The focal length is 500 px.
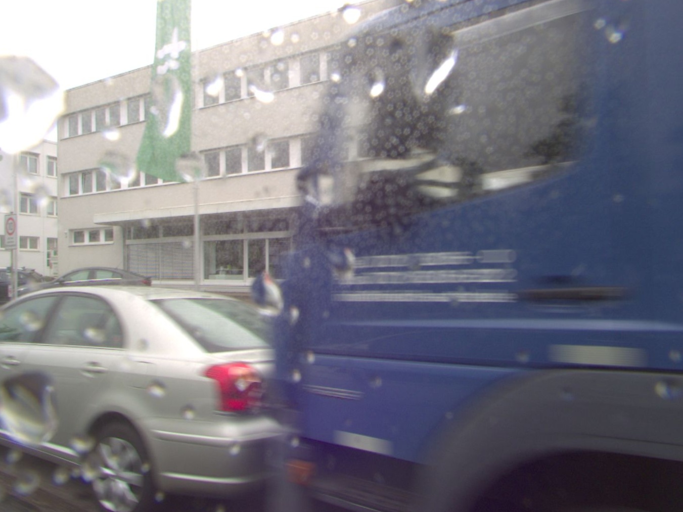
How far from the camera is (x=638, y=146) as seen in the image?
57.8 inches

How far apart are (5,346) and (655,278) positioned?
443 cm

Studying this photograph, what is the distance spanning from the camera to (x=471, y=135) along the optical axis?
3009mm

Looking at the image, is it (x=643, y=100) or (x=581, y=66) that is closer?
(x=643, y=100)

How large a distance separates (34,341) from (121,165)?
1118 inches

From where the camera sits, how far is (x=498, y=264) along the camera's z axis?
5.17ft

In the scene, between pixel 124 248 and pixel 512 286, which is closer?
pixel 512 286

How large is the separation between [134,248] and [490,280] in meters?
29.7

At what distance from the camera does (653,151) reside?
146 centimetres

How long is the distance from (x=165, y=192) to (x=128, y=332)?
25697mm

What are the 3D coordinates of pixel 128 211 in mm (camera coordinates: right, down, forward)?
(-11436, -2306, 25867)

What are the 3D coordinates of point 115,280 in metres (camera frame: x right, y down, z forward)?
(-8.10, 0.86, 17.19)

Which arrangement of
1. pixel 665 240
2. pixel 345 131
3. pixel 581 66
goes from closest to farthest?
pixel 665 240
pixel 581 66
pixel 345 131

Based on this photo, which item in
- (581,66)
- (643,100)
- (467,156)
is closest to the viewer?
(643,100)

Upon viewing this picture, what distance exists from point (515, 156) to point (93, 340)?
10.7 ft

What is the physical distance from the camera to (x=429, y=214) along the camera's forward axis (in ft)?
5.84

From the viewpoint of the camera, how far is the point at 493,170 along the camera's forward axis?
3720mm

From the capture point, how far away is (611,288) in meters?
1.43

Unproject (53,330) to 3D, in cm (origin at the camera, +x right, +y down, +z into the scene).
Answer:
(-227, 56, 376)

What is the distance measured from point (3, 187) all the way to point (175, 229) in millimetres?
19113

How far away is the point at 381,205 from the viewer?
1758 millimetres

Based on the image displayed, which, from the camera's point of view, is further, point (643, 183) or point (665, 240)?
point (643, 183)

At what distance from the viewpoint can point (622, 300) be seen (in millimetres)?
1435
